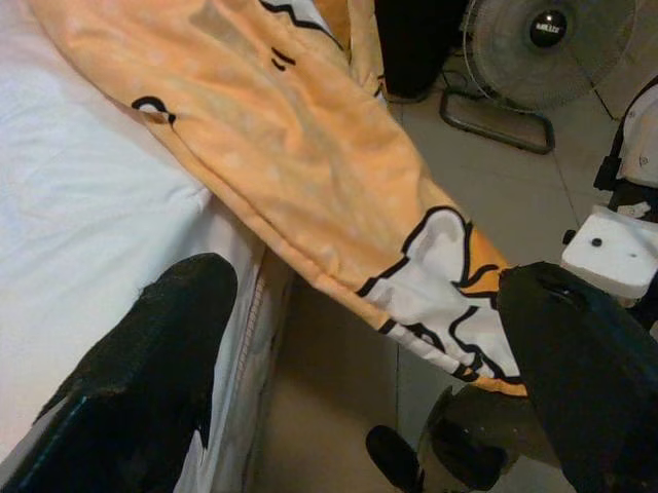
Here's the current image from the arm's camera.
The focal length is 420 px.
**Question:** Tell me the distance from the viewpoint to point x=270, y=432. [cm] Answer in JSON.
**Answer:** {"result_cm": 76.2}

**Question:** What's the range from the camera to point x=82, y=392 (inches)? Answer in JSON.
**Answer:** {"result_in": 2.2}

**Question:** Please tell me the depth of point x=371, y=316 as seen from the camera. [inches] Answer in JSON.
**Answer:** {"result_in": 11.5}

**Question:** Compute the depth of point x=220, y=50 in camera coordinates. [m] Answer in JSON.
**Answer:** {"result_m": 0.303}

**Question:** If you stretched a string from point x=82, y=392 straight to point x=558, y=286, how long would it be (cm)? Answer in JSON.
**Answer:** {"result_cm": 8.3}

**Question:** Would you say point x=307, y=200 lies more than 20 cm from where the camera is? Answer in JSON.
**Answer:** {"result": true}

